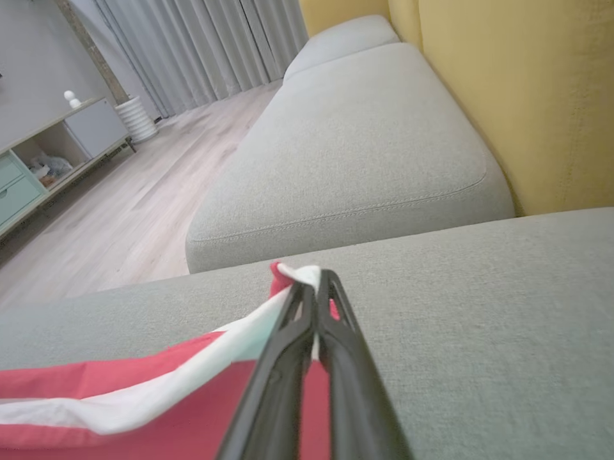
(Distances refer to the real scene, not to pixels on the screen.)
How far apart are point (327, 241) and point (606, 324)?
342 mm

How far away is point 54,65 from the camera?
2655 millimetres

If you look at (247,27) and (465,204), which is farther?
(247,27)

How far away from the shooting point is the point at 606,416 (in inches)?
6.10

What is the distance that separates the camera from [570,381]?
174mm

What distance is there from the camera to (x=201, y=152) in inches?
86.98

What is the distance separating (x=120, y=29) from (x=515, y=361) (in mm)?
4263

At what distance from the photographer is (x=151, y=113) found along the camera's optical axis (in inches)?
143.18

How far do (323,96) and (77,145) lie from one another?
232.6 centimetres

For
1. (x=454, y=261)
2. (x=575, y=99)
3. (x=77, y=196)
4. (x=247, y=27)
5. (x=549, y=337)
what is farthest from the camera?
(x=247, y=27)

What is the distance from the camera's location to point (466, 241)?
0.305 metres

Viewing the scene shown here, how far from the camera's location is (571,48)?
311mm

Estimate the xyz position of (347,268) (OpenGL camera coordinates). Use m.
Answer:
(0.042, -0.039, -0.320)

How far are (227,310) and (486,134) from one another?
0.514 metres

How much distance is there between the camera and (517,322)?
21.4cm

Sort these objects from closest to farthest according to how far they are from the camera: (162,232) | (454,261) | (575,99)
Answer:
(454,261), (575,99), (162,232)

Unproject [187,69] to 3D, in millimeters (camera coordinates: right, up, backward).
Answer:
(-1249, 1682, -3438)

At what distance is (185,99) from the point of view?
362.6 centimetres

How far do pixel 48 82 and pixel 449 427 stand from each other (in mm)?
3486

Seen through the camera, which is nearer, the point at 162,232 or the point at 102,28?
the point at 162,232

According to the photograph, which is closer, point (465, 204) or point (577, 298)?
point (577, 298)

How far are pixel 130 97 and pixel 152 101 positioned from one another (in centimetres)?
40.0

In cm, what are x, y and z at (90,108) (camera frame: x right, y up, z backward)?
(-166.6, 93.2, -249.3)
